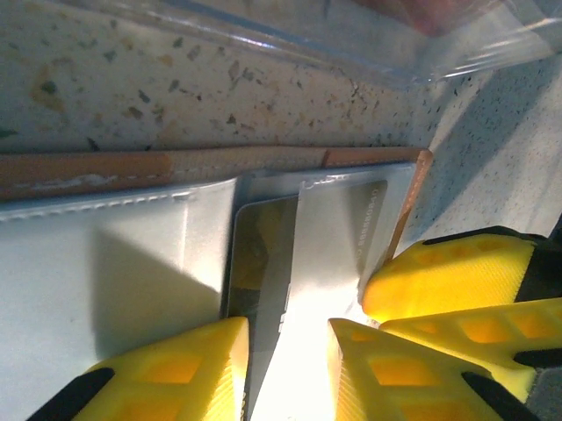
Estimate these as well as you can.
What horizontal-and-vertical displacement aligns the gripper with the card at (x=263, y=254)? 0.006 m to the left; 0.022 m up.
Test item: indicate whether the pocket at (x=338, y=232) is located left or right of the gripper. Right.
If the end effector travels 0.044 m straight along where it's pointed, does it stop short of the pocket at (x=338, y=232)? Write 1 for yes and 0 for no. 0
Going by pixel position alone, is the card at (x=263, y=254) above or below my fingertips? Above.
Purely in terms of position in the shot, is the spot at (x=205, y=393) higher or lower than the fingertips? Lower.
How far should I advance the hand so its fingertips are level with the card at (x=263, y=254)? 0.006 m.
